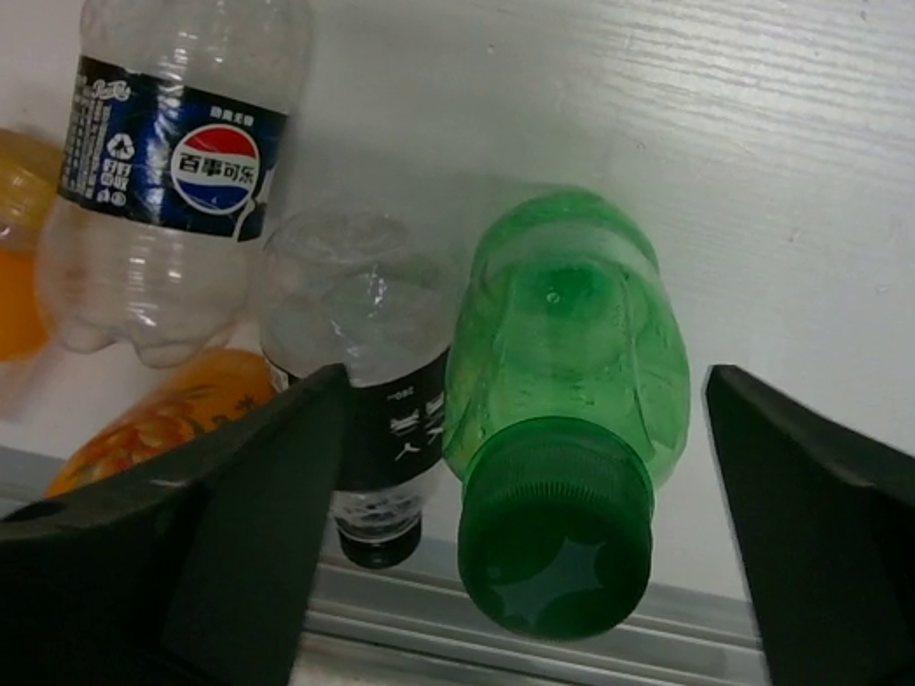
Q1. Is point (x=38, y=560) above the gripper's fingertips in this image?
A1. Nope.

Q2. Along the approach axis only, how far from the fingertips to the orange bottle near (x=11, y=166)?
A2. Approx. 85 millimeters.

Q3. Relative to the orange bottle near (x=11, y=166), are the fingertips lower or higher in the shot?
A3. Lower.

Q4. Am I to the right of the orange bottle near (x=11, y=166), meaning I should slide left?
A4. Yep.

